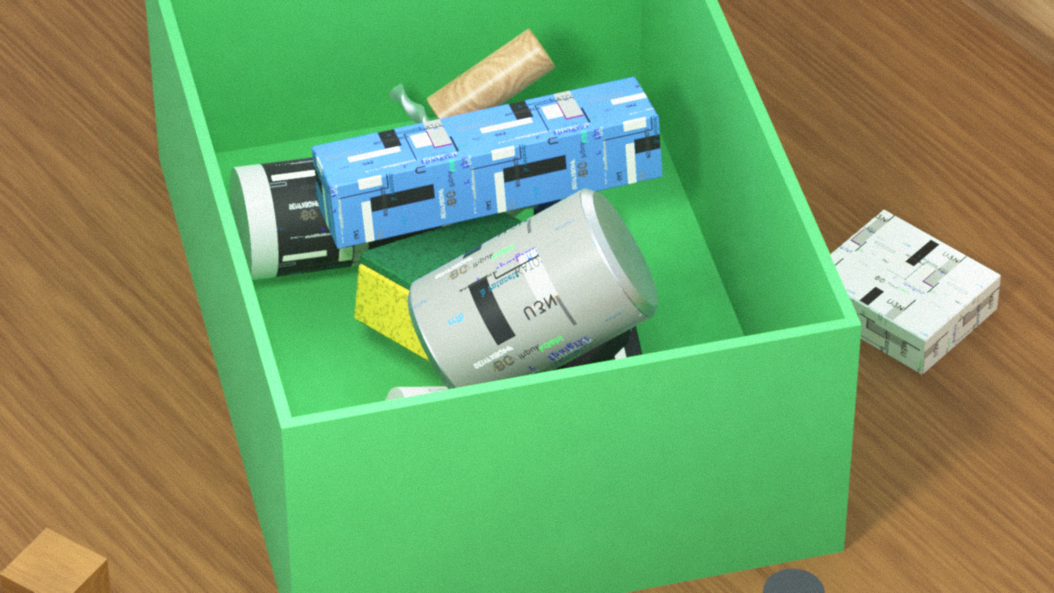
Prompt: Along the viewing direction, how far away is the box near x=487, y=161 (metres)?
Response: 2.18 m.

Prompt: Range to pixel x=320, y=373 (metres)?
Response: 2.25 m.

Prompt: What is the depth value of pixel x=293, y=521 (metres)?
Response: 2.03 m.

